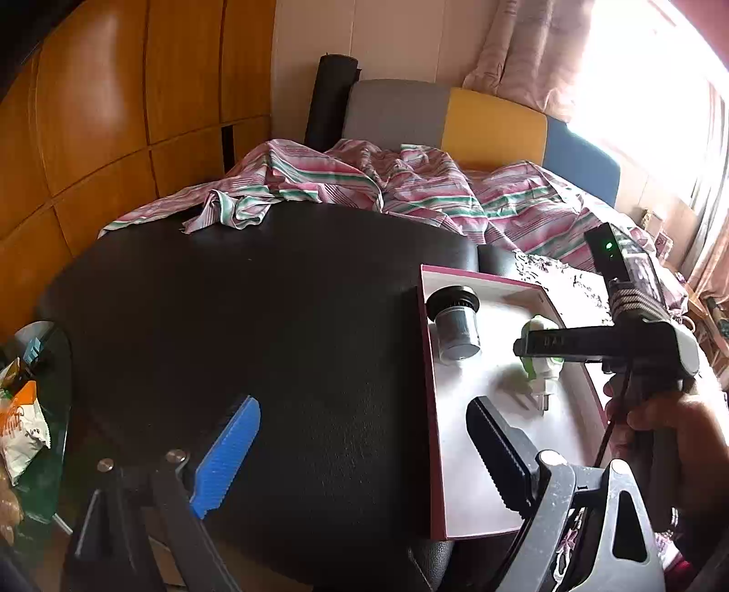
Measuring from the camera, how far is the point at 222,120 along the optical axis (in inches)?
32.60

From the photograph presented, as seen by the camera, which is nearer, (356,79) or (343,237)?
(343,237)

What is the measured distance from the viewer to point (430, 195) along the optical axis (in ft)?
2.075

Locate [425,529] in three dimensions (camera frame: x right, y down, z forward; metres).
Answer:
(0.048, 0.158, 0.162)

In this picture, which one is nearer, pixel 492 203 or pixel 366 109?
pixel 492 203

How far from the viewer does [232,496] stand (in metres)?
0.167

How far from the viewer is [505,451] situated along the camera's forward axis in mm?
75

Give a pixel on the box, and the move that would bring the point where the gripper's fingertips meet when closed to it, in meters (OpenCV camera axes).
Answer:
[431,364], offset (0.059, 0.005, 0.103)

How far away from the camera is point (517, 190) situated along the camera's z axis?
0.645 metres

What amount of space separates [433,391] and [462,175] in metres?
0.685

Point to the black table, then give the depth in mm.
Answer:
[273, 318], 307 mm

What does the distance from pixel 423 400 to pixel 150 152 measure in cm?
101.7

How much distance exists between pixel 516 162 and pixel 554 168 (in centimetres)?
20.0

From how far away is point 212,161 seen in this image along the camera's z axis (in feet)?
2.887

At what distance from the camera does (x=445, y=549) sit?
0.150 metres

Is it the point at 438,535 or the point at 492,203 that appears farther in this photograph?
the point at 492,203

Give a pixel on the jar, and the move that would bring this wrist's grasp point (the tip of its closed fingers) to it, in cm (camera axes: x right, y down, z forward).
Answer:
(458, 325), offset (9.0, -2.8, 12.1)

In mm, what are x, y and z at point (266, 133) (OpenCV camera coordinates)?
(-483, -937, 1134)

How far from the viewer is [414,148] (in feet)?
2.520

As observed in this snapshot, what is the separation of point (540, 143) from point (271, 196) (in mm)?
923
